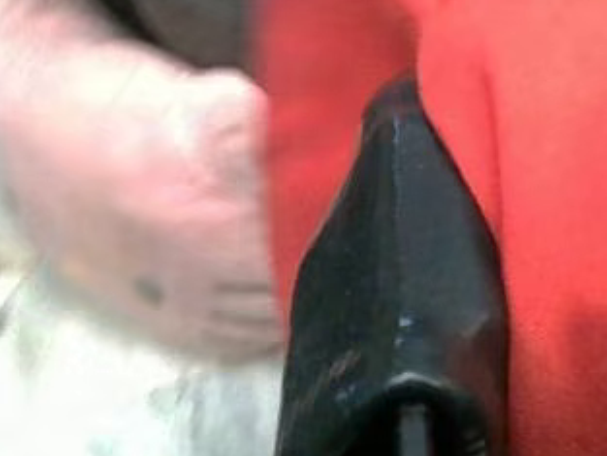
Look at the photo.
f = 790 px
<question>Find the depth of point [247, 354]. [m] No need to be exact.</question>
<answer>0.83 m.</answer>
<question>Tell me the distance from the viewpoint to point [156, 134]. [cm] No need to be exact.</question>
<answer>71 cm.</answer>
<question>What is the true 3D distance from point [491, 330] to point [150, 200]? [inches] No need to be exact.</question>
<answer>27 in.</answer>
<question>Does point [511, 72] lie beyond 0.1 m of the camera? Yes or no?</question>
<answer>No.</answer>
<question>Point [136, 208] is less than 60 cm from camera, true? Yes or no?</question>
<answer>No.</answer>
